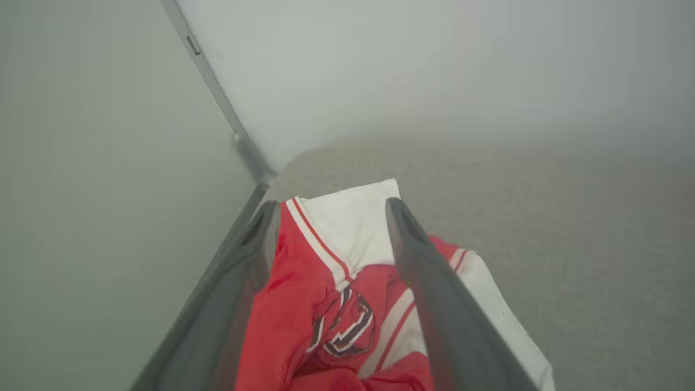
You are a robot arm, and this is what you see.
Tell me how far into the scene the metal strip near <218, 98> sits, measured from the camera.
Close to 23.3 in.
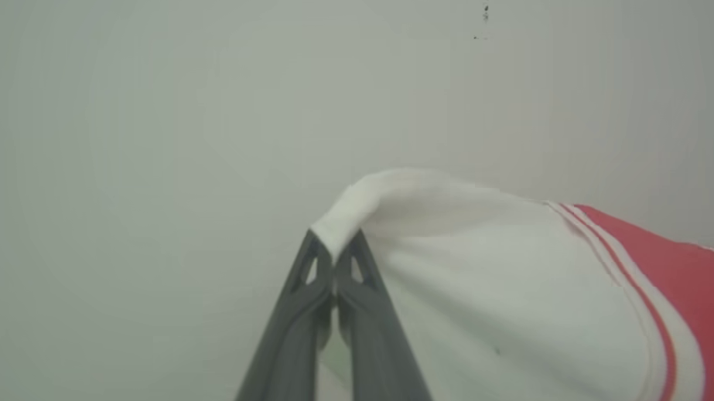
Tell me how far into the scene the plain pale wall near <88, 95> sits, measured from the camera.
Close to 14.5 in.
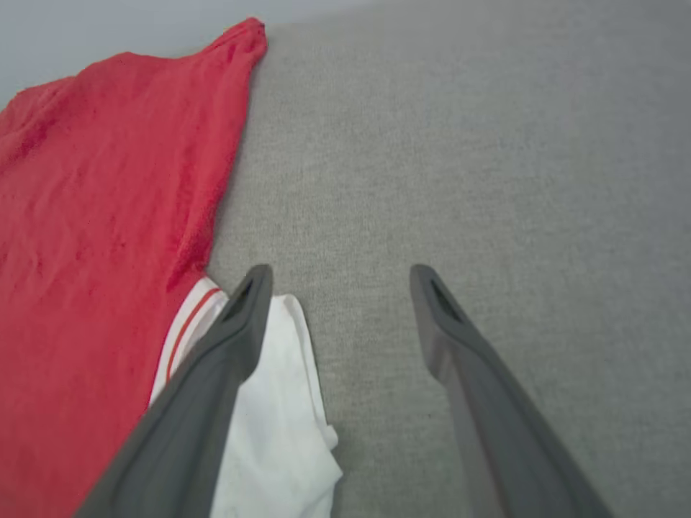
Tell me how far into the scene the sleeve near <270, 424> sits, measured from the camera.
Close to 6.5 in.
